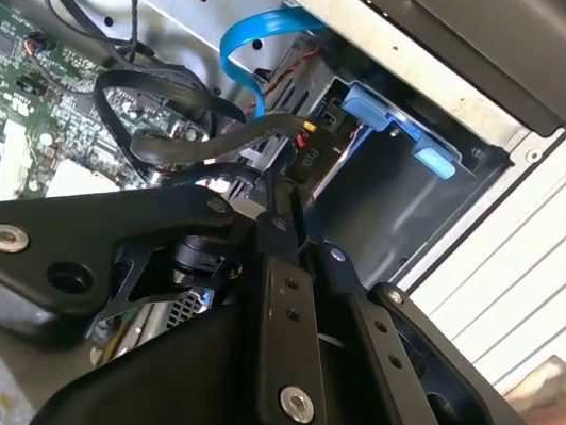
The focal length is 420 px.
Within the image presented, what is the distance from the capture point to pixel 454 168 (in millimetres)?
156

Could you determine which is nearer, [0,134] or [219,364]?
[219,364]

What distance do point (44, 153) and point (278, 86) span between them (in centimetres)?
19.9

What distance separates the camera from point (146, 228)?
9.1 centimetres

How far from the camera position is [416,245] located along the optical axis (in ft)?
0.58

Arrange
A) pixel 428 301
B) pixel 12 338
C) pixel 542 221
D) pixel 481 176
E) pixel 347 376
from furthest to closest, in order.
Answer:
pixel 428 301, pixel 542 221, pixel 481 176, pixel 347 376, pixel 12 338

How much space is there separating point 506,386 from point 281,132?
0.42 m

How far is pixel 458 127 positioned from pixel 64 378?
143mm

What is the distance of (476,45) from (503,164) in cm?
4.4

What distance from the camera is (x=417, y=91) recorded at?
0.14 meters

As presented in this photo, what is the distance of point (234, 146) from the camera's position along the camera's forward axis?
0.14 meters

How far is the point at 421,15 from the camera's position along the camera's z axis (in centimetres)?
12.5

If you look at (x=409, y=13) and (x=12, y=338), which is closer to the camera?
(x=12, y=338)

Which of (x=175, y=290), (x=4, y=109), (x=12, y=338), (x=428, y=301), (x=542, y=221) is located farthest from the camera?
(x=428, y=301)

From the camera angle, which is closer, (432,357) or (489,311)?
(432,357)

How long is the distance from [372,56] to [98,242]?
3.80 inches

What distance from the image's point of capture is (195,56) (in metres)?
0.28

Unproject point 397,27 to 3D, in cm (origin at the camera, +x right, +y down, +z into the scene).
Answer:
(3.4, -5.5, 12.6)

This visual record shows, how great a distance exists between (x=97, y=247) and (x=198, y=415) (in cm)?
3.6

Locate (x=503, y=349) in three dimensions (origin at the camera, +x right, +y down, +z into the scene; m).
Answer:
(0.214, 0.133, 0.413)

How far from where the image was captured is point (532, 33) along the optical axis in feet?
0.42

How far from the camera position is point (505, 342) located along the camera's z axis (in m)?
0.41

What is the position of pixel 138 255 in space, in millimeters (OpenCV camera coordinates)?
(-32, 10, 93)
